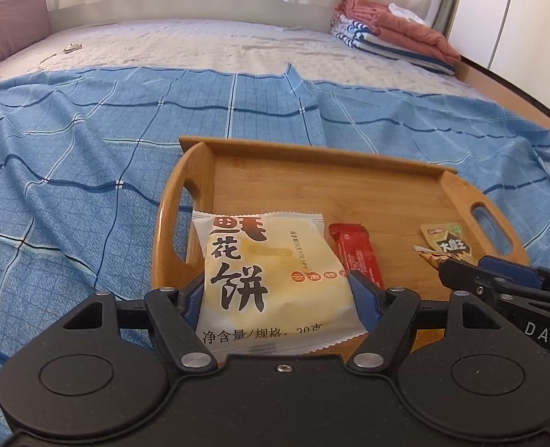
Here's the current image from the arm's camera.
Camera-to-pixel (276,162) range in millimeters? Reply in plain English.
The depth of pixel (276,162) is 320 millimeters.

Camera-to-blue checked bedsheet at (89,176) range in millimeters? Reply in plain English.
The depth of the blue checked bedsheet at (89,176) is 260 millimeters.

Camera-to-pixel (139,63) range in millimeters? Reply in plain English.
The depth of pixel (139,63) is 554 millimeters.

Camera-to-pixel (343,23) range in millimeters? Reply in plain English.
The depth of pixel (343,23) is 1168 millimeters.

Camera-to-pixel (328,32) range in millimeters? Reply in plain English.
The depth of pixel (328,32) is 1293 millimeters.

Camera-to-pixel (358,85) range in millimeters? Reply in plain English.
The depth of pixel (358,85) is 654 millimeters.

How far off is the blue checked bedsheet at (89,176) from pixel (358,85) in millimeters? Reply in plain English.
A string stretched from pixel (358,85) to the blue checked bedsheet at (89,176) would measure 636 millimeters.

